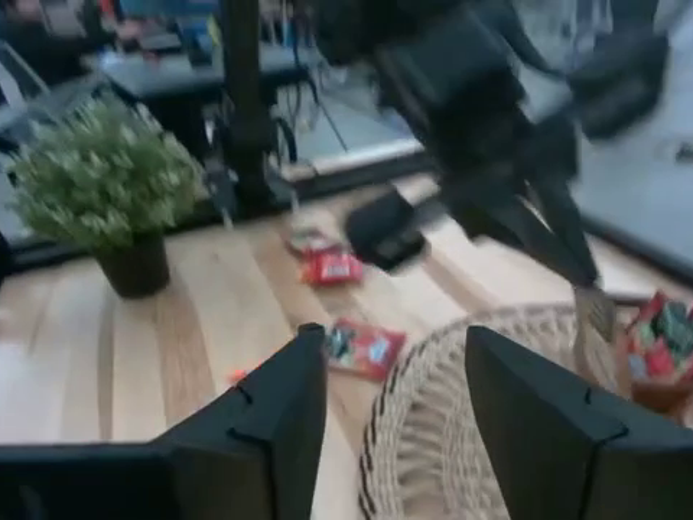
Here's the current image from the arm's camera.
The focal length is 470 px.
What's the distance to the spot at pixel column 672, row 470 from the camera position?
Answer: 1.8 inches
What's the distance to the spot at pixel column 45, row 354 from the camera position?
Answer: 19.4 inches
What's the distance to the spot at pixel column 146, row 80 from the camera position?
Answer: 41.6 inches
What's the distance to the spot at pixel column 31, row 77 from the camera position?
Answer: 112.6 inches
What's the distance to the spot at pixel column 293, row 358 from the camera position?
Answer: 3.4 inches
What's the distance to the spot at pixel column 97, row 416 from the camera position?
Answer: 16.3 inches
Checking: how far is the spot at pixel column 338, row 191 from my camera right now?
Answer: 30.7 inches
